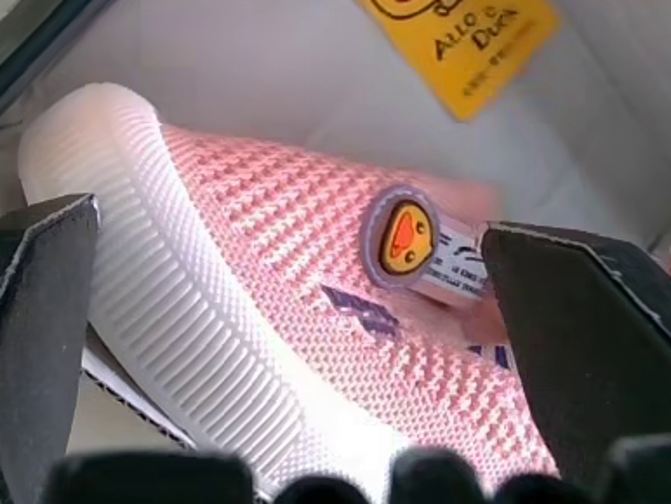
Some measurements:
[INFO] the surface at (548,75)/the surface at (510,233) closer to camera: surface at (510,233)
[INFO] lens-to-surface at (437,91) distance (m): 0.165
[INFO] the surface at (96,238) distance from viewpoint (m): 0.097
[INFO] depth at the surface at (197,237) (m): 0.101
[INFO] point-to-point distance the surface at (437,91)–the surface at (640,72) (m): 0.054
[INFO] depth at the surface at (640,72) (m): 0.179
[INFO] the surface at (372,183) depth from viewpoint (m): 0.142
